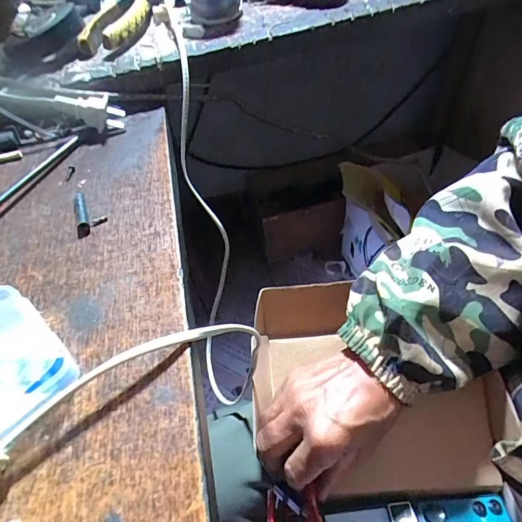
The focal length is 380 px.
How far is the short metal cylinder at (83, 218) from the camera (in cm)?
26.3
